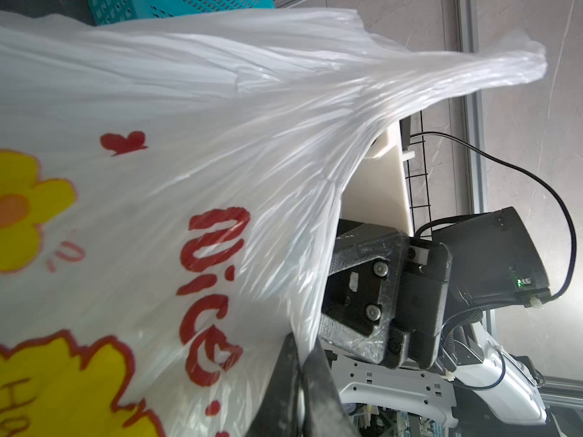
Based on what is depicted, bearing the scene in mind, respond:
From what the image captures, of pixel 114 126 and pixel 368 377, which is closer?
pixel 114 126

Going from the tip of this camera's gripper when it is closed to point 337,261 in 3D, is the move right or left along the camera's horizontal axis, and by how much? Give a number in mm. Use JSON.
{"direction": "right", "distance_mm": 19}

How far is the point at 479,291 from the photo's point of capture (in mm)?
175

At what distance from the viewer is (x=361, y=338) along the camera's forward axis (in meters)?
0.12

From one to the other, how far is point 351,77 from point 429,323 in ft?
0.37

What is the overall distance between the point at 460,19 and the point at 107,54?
2.252 feet

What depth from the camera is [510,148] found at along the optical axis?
1.771 ft

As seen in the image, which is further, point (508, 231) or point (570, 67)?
point (570, 67)

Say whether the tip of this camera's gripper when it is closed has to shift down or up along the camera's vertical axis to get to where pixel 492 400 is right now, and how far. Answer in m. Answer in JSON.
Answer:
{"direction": "down", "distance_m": 0.158}

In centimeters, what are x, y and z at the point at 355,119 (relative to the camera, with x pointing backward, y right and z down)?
(-8.2, 2.2, -3.2)

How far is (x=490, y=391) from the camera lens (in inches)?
11.11

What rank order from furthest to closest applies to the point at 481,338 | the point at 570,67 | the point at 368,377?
the point at 570,67 > the point at 368,377 > the point at 481,338

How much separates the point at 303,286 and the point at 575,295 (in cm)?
83.5

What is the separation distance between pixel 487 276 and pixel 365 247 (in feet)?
0.37

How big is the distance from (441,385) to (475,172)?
44.0 centimetres

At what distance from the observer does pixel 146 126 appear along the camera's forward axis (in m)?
0.08

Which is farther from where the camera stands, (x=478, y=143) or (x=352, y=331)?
(x=478, y=143)

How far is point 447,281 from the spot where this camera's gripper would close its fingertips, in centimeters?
8.0

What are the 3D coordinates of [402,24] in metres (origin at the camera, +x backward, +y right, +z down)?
(-0.553, 0.265, -0.433)

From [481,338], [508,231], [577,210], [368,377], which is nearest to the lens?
[508,231]

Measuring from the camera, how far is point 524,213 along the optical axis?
22.20 inches

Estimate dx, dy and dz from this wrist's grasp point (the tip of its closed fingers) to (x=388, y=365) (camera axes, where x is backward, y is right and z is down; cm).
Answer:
(-3.0, 4.6, 2.4)

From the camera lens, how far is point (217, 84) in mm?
83

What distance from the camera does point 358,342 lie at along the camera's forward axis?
0.12m

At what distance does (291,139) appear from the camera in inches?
3.22

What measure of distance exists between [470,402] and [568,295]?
1.549 ft

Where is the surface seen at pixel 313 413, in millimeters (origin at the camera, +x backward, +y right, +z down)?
(-63, 6, 46)
